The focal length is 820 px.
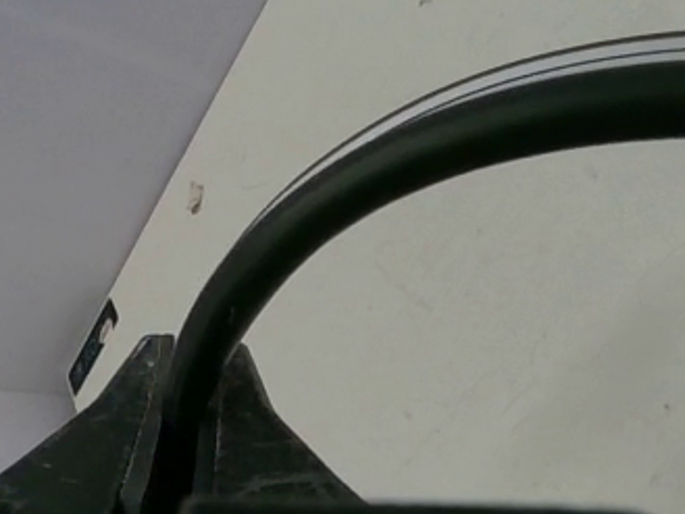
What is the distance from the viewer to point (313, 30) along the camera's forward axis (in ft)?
2.02

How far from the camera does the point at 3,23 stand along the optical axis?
57.8 centimetres

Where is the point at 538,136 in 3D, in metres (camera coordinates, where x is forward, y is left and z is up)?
(0.093, -0.021, 0.013)

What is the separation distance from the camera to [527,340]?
1.424 feet

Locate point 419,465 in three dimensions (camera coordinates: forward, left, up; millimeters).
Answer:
(469, -42, -117)

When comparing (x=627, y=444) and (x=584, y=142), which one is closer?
(x=584, y=142)

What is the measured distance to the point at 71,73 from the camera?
62.7 centimetres

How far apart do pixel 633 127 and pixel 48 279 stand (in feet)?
2.36

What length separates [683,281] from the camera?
38.2cm

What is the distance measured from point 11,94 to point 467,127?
59.8 cm

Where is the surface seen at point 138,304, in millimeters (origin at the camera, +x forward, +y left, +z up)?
(736, 188, -44)

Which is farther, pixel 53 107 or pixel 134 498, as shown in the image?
pixel 53 107

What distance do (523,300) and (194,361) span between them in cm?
35.3

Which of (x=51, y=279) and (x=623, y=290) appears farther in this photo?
(x=51, y=279)

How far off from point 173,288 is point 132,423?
61.0cm

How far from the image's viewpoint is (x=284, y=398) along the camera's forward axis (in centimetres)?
56.4

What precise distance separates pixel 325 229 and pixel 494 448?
36.2 cm

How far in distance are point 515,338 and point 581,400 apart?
0.05m

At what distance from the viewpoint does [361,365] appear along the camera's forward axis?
1.696 ft

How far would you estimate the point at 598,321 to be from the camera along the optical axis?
407 millimetres

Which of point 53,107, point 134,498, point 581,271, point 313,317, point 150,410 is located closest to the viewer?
point 134,498

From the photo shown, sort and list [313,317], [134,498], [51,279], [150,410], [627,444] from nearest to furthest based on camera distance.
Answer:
[134,498] < [150,410] < [627,444] < [313,317] < [51,279]

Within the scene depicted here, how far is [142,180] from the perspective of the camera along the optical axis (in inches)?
28.44
